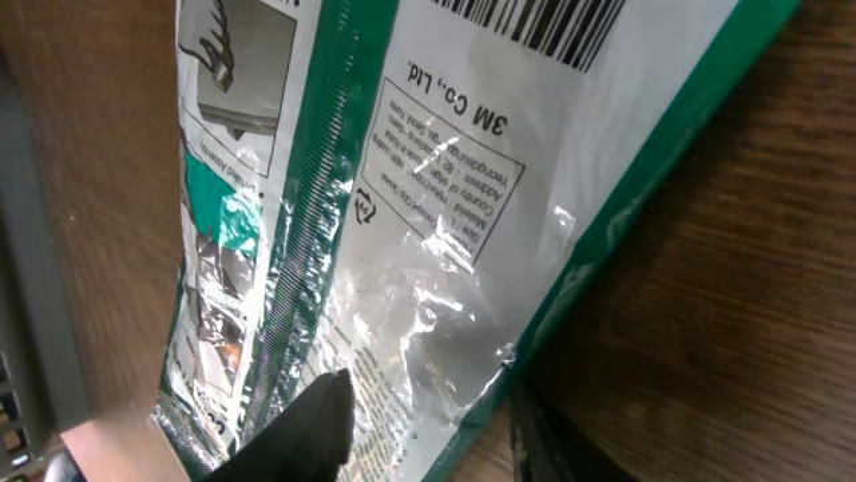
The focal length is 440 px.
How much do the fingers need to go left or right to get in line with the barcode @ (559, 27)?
Right by 0.020 m.
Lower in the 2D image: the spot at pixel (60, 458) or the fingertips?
The spot at pixel (60, 458).
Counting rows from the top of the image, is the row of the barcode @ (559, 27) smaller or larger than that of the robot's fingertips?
Smaller.
